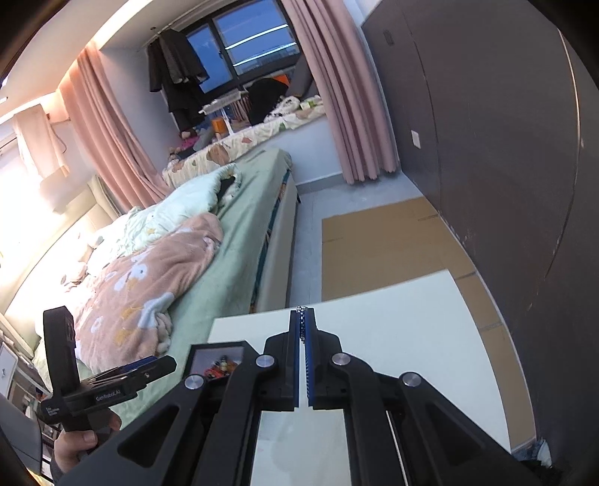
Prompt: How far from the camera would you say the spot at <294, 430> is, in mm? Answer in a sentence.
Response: In camera coordinates, the spot at <294, 430> has a depth of 233 millimeters.

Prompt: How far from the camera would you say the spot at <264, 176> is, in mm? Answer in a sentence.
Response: In camera coordinates, the spot at <264, 176> has a depth of 1102 millimeters.

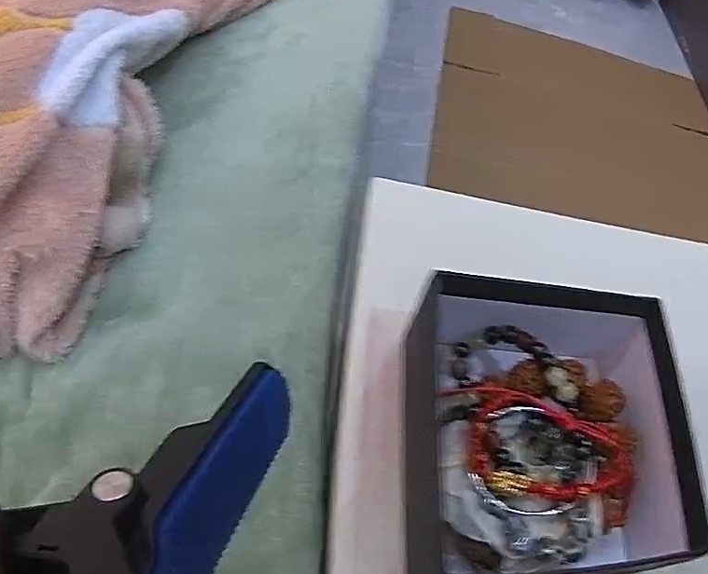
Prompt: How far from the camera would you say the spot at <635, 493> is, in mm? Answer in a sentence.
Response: In camera coordinates, the spot at <635, 493> has a depth of 218 millimeters.

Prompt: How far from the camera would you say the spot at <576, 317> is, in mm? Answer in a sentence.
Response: In camera coordinates, the spot at <576, 317> has a depth of 234 millimeters.

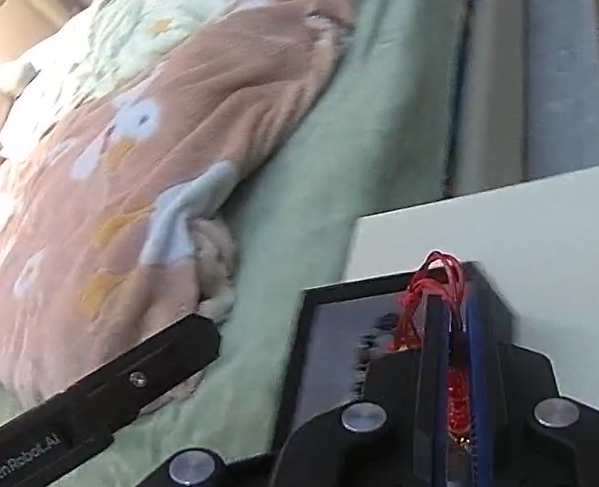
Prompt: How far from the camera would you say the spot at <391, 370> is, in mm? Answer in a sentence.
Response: In camera coordinates, the spot at <391, 370> has a depth of 105 millimeters.

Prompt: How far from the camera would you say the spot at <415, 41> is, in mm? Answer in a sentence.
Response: In camera coordinates, the spot at <415, 41> has a depth of 580 millimeters.

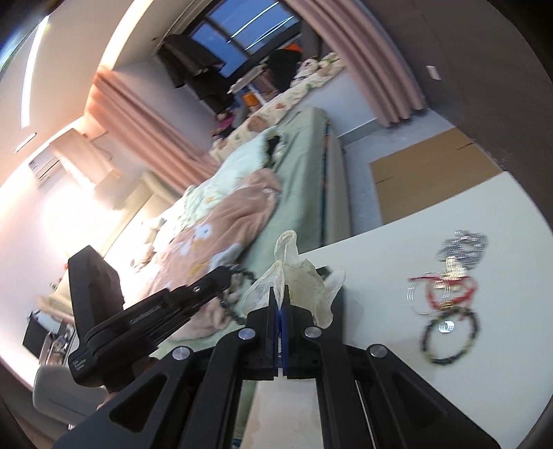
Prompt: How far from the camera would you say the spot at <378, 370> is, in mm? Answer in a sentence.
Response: In camera coordinates, the spot at <378, 370> has a depth of 55 millimeters.

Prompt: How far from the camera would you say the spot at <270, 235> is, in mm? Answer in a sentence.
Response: In camera coordinates, the spot at <270, 235> has a depth of 545 millimeters.

